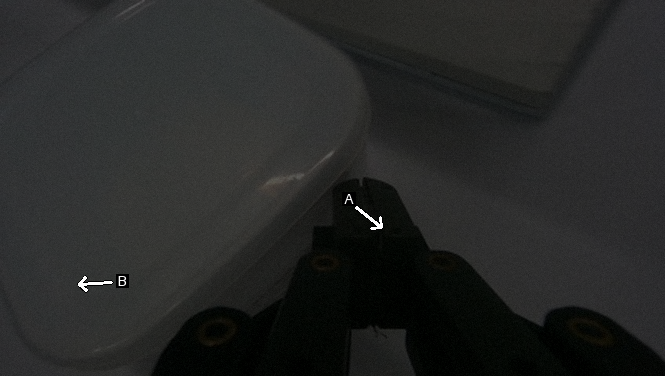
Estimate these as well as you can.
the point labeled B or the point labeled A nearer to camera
The point labeled A
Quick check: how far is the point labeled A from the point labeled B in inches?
6.1 in
